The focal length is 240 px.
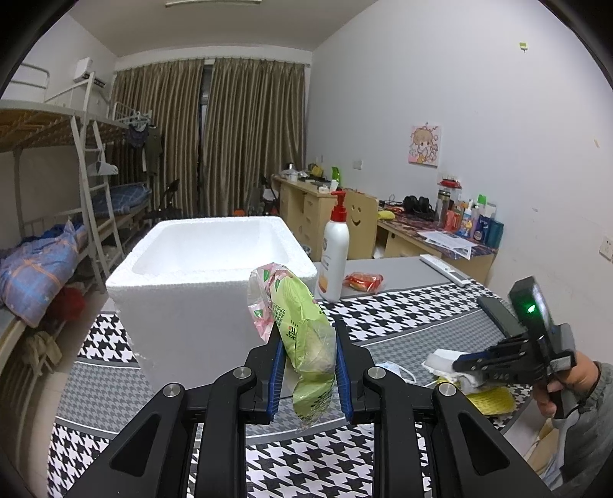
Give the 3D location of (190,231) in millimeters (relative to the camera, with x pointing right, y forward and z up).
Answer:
(-155, 282, 46)

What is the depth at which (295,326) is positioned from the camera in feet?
0.310

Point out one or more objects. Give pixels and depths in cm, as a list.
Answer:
- green snack packet [303,326]: 9.2 cm
- wad [441,360]: 28.4 cm
- white foam box [184,307]: 15.5 cm

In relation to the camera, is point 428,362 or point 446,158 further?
point 446,158

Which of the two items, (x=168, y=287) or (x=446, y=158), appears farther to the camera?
(x=446, y=158)

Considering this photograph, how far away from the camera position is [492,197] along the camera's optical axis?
97.4 centimetres

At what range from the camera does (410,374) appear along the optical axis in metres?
0.279

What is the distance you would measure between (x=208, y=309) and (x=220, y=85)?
3.952 metres

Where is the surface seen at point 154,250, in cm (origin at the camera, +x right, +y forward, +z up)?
(-16.7, 21.6, 1.7)

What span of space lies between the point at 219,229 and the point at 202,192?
3.608 m

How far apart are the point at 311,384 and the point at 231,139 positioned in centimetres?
379.2

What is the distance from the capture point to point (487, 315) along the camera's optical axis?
16.37 inches

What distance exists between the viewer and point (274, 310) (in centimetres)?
10.7

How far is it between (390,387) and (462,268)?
0.990 m

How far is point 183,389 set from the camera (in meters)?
0.066

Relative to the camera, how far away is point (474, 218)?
1.054m

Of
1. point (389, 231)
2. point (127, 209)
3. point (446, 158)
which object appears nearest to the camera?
point (389, 231)

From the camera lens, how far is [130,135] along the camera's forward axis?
69.72 inches
